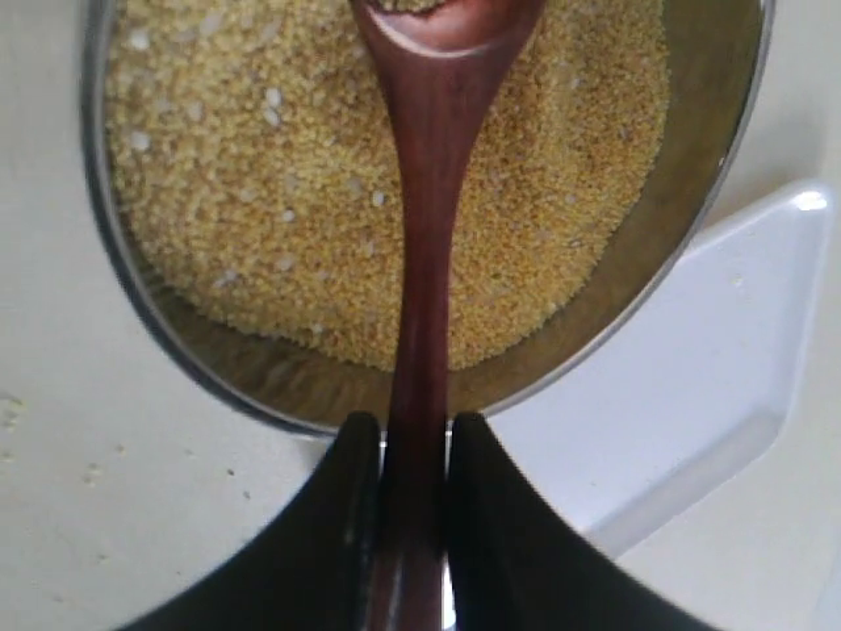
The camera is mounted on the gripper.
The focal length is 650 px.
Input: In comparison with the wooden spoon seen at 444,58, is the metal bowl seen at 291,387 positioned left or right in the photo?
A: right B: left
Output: B
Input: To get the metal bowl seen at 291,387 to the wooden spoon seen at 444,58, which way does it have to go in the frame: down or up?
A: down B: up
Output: B
